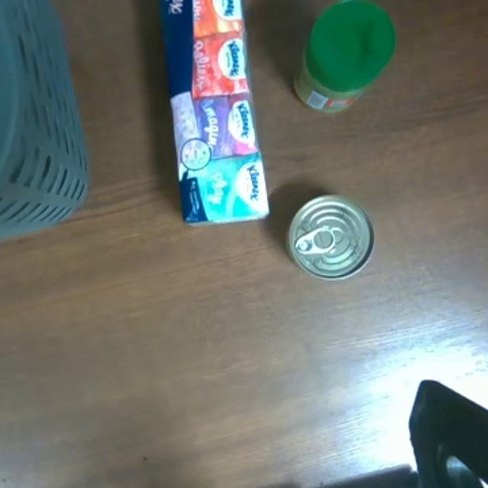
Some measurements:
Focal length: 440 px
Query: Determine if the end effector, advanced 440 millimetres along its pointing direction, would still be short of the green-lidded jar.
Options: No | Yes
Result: No
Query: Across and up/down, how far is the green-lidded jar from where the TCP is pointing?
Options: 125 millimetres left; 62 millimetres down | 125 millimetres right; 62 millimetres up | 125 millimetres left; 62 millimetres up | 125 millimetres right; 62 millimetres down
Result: 125 millimetres right; 62 millimetres up
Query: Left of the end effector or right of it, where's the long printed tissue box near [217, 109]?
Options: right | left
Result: right
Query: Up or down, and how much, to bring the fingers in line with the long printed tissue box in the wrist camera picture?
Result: 19 millimetres up
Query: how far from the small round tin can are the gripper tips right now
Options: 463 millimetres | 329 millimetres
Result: 329 millimetres
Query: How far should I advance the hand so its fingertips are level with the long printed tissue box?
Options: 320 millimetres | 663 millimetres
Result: 320 millimetres
